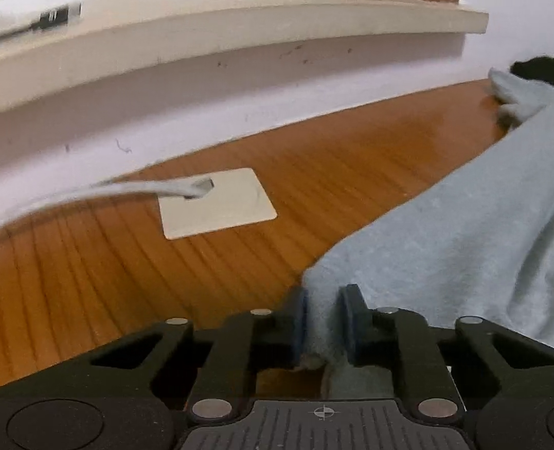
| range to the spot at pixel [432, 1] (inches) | 12.7 |
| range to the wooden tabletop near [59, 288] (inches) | 7.1 |
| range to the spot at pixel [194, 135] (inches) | 10.9 |
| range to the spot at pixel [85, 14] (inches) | 7.4 |
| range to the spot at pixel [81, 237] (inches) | 8.3 |
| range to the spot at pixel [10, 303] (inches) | 6.7 |
